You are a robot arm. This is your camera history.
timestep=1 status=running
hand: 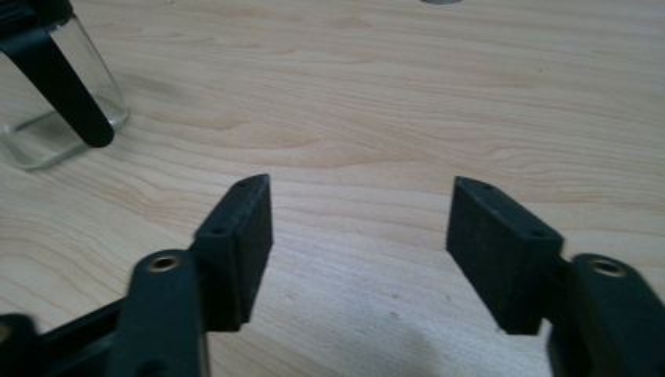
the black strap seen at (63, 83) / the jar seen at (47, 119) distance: 8.7 cm
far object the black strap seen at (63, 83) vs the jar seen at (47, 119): the jar
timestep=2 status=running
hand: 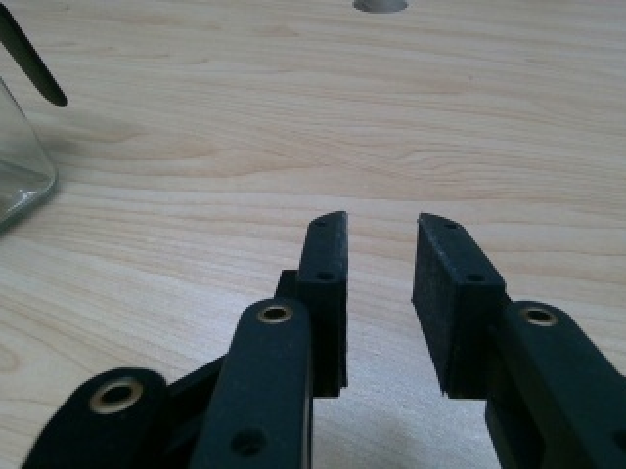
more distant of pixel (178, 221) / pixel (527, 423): pixel (178, 221)
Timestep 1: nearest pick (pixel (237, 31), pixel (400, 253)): pixel (400, 253)
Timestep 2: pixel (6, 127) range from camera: 19.6 cm
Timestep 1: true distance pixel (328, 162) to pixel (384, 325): 9.4 cm
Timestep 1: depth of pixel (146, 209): 17.8 cm
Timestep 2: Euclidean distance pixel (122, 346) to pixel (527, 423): 13.6 cm
